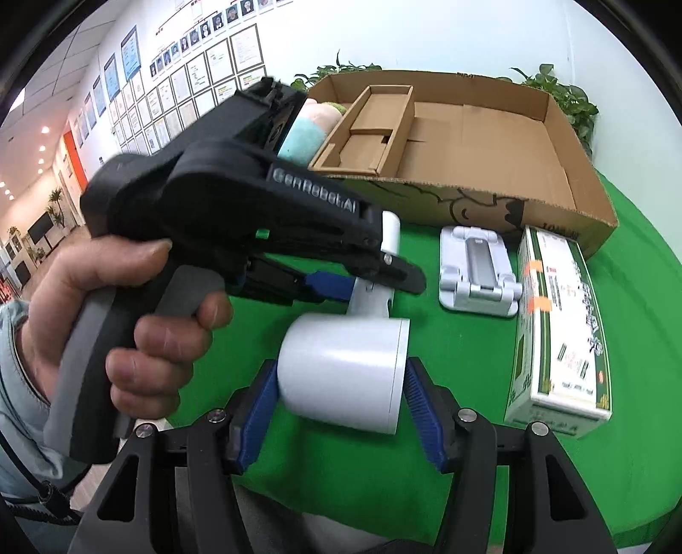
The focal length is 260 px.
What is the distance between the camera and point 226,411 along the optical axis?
8.1 cm

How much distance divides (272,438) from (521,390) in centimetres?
15.2

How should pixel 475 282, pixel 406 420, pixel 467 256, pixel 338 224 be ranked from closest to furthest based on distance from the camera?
1. pixel 338 224
2. pixel 406 420
3. pixel 475 282
4. pixel 467 256

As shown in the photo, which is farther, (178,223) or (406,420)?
(406,420)

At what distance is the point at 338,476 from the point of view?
12.3cm

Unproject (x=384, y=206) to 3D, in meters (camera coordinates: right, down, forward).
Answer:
(0.046, -0.095, 0.262)

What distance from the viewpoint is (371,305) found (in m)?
0.15

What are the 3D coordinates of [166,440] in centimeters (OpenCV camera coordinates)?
(-6.1, 5.0, 6.6)

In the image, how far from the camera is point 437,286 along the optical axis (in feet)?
0.69

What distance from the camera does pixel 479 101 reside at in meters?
0.35

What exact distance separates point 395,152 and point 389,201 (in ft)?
0.30

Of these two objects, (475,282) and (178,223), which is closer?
(178,223)

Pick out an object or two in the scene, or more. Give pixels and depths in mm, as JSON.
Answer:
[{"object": "plush toy", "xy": [306, 131], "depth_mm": 273}, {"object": "white folding stand", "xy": [478, 268], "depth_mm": 182}, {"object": "cardboard insert", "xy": [371, 127], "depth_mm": 313}, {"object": "open cardboard box", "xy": [490, 150], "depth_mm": 299}, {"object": "green-and-white carton", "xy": [558, 324], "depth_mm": 117}]

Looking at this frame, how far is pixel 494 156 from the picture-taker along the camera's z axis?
11.50 inches

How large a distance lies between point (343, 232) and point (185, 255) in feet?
0.21

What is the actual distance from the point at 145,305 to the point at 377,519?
0.15 meters

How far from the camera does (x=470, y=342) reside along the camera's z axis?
0.17 meters

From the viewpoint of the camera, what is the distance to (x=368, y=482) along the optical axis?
117 mm
